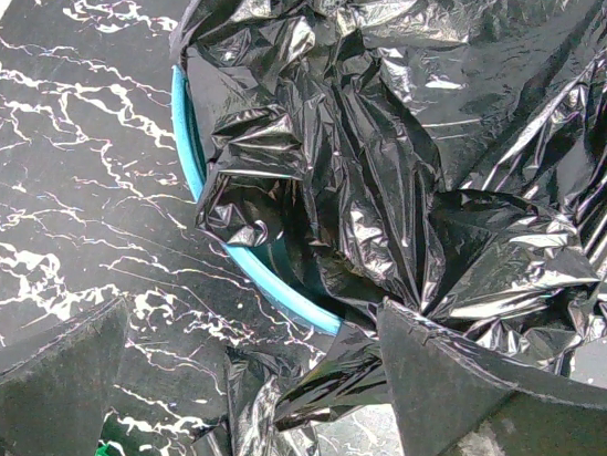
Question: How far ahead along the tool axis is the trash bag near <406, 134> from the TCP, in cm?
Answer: ~9.4 centimetres.

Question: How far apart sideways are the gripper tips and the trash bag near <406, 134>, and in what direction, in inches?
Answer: 2.9 inches to the right.

